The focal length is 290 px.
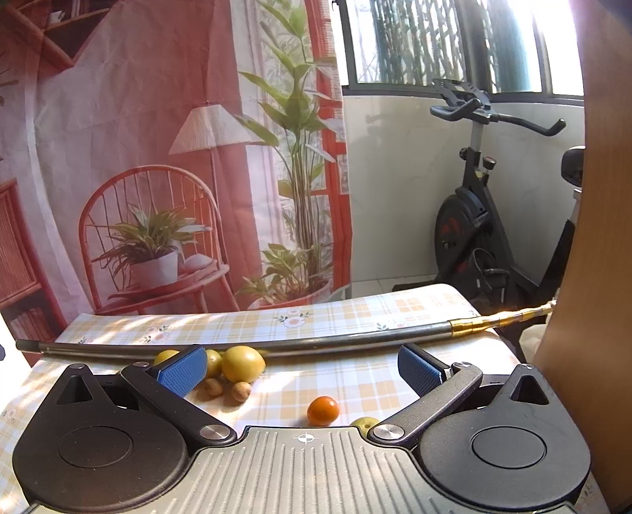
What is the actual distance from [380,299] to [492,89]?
1.46m

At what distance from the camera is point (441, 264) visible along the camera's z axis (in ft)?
4.32

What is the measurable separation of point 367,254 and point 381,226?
6.44 inches

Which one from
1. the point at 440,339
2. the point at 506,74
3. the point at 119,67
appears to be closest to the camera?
the point at 440,339

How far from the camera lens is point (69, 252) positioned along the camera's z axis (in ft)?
1.94

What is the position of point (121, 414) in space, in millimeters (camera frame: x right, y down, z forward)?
(-45, 34, 57)

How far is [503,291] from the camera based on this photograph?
2.472ft

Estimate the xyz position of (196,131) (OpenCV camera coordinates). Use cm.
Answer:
(-28.2, -38.6, 68.2)

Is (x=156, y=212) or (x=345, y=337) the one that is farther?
(x=156, y=212)

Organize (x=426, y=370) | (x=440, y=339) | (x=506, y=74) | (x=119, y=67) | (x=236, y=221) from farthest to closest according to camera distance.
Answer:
(x=506, y=74)
(x=236, y=221)
(x=119, y=67)
(x=440, y=339)
(x=426, y=370)

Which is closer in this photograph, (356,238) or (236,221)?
(236,221)

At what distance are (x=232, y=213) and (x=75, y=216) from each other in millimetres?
457

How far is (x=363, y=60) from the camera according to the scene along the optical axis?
3.955ft

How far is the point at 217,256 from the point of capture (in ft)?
2.81

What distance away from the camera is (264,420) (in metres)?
0.35

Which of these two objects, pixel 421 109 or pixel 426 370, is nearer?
pixel 426 370

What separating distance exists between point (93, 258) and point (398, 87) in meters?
1.51

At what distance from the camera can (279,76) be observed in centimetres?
74.8

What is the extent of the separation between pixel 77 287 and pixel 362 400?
0.75 metres

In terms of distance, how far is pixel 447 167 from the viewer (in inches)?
51.28

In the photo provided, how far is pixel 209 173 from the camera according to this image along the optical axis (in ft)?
2.46

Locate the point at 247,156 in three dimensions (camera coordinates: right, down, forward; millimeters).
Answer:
(-159, -346, 796)

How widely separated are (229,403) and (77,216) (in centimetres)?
60.6
